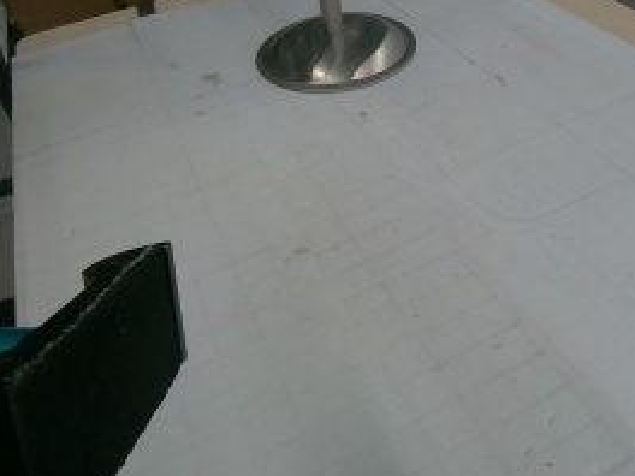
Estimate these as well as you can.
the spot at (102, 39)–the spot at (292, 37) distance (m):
0.213
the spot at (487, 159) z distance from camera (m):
0.350
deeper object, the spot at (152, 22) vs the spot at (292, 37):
spot at (152, 22)
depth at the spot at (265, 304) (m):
0.295
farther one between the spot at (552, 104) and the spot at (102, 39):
spot at (102, 39)
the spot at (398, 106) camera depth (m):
0.409
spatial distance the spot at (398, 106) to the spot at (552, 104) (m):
0.118
